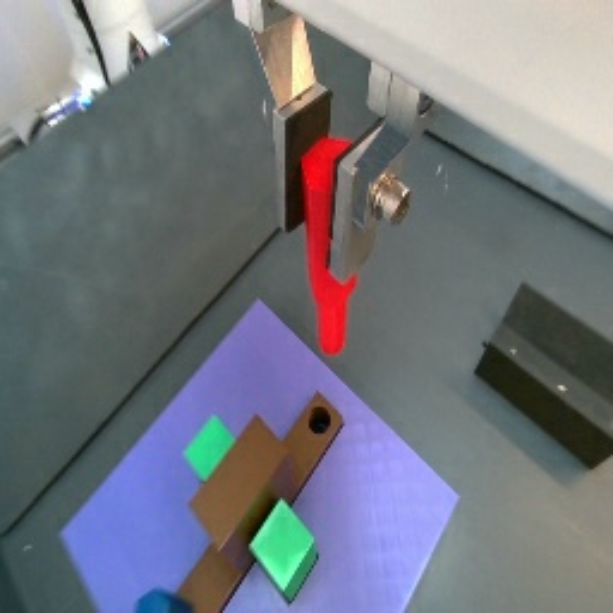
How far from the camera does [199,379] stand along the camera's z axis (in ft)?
1.17

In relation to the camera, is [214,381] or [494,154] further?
[494,154]

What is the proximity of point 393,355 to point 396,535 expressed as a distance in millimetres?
161

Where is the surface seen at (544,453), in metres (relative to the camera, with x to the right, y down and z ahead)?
(0.236, 0.105, 0.358)

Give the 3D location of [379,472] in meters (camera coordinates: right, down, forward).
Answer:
(0.066, 0.101, 0.308)

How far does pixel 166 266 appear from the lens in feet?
1.41

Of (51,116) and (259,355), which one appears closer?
(259,355)

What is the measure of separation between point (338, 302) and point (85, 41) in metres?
0.51

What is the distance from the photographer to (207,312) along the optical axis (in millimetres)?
458

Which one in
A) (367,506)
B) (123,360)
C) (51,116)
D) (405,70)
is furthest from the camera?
(51,116)

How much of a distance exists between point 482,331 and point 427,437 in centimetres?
11.9

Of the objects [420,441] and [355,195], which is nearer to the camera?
[355,195]

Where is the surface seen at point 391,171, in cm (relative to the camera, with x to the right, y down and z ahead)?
(2.6, -2.9, 10.4)

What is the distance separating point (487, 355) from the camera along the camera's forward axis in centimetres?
37.2

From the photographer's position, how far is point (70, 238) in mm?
379

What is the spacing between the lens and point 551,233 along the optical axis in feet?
1.55

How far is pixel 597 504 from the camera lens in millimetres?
336

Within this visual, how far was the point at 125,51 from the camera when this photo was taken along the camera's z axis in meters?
0.50

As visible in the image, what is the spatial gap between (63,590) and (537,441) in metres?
0.46

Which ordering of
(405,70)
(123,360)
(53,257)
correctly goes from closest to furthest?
1. (405,70)
2. (53,257)
3. (123,360)

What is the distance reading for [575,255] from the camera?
1.499 ft

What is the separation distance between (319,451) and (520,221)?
0.37m

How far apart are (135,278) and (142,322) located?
3.7 centimetres
